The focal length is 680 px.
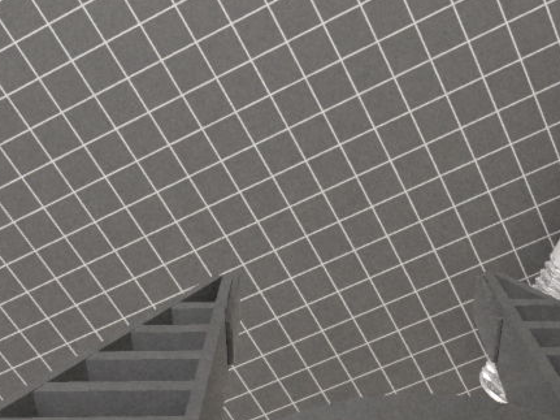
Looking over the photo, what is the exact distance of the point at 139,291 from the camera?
241mm

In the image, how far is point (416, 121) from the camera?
21.0 centimetres

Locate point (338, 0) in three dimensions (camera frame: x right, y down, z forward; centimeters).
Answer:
(1.7, -6.1, 19.6)

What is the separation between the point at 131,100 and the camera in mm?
212

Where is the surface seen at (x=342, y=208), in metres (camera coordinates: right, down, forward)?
(0.021, 0.000, 0.224)

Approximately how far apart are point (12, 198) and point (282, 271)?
93mm

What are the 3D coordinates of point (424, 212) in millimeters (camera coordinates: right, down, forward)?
(48, 1, 223)

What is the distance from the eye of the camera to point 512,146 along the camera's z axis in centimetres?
21.2

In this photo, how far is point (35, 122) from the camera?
0.709 feet

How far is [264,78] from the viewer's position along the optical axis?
0.207 meters

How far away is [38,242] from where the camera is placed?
23.4 centimetres

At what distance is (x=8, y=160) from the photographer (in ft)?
0.729

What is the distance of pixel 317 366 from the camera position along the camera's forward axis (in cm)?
25.1
